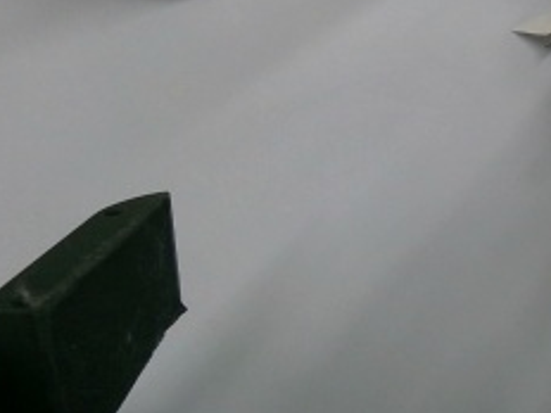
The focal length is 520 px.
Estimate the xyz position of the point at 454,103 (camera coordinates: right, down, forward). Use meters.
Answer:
(0.076, -0.044, 0.208)

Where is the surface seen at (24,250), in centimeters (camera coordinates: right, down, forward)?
(-9.3, 1.6, 21.2)

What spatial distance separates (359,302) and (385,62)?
0.12 metres

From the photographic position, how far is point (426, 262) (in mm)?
168

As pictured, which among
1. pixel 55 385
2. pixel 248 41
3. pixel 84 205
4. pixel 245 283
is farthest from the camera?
pixel 248 41

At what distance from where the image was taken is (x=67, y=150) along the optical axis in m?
0.24

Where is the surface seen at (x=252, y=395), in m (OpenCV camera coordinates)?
(-0.006, 0.055, 0.157)

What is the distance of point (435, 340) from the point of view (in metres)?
0.15

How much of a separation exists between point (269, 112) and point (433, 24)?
0.306 ft

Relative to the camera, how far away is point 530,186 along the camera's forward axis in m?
0.17

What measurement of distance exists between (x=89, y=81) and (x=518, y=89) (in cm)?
20.5

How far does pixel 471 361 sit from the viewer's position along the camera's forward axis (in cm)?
14.6

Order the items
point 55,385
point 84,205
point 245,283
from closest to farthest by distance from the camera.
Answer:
1. point 55,385
2. point 245,283
3. point 84,205

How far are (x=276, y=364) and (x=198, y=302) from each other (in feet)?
0.12

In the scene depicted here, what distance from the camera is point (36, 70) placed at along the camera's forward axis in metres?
0.29

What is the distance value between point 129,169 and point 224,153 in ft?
0.13

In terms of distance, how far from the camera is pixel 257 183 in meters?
0.21

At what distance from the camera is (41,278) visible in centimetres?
7.3

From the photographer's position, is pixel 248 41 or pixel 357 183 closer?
pixel 357 183

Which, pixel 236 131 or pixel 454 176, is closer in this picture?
pixel 454 176

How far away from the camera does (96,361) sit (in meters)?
0.08

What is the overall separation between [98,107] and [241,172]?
88 millimetres

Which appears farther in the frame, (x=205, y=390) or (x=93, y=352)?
(x=205, y=390)
